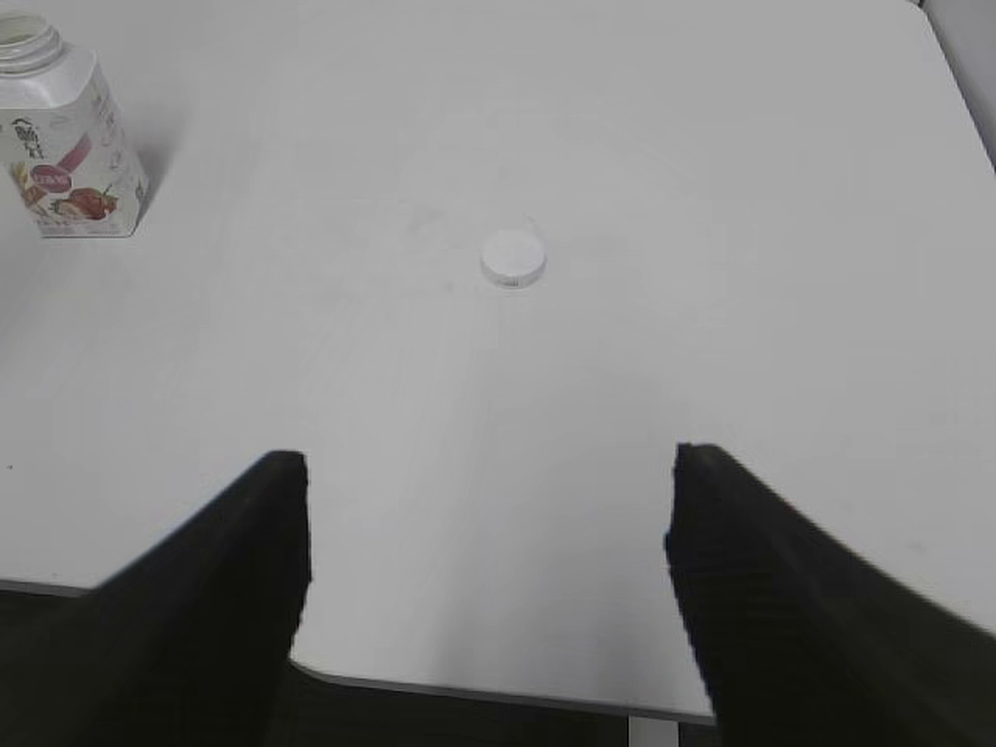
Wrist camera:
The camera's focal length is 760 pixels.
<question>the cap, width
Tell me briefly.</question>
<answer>About 4 cm across.</answer>
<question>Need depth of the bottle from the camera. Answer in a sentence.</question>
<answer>I'd say 40 cm.</answer>
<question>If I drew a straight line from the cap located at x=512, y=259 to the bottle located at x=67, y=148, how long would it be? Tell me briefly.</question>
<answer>~24 cm</answer>
